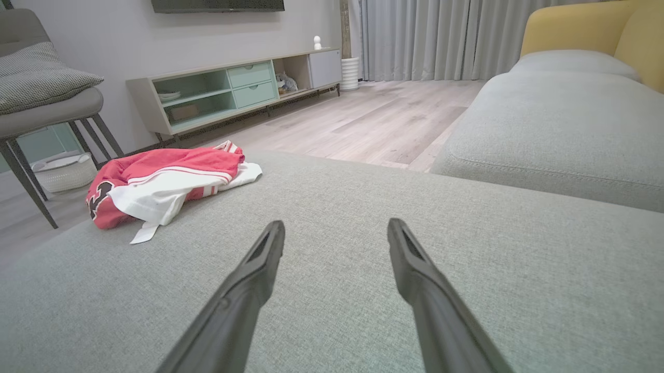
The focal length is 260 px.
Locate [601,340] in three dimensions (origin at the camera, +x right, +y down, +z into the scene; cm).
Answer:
(16.0, 7.9, 14.3)

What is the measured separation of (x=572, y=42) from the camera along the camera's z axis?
1836mm

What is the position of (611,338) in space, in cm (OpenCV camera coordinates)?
(16.7, 7.9, 14.3)

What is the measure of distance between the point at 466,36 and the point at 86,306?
3772 mm

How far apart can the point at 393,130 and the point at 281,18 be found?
1.78m

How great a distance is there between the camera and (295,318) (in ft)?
0.61

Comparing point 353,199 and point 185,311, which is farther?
point 353,199

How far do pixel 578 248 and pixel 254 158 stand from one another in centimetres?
48.9

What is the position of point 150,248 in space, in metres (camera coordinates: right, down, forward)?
(-0.206, 0.047, 0.285)

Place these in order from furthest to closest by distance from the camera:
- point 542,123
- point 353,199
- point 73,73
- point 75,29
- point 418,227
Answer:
point 75,29
point 73,73
point 542,123
point 353,199
point 418,227

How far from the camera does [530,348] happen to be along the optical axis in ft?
0.48

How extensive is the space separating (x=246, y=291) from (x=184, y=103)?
233.3 centimetres

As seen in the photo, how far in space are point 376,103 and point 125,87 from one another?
2.00 metres

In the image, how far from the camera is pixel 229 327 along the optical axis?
0.200ft

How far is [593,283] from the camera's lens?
0.17 m

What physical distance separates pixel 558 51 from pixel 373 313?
2.57 metres

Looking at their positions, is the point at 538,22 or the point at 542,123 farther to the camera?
the point at 538,22

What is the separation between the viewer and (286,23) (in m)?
2.54

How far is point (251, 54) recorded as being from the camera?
234.4cm

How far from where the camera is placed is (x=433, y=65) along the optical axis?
3.19m

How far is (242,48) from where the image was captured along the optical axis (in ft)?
7.41

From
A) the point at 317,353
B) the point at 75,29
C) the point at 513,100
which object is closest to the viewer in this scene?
the point at 317,353

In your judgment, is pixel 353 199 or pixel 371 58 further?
pixel 371 58
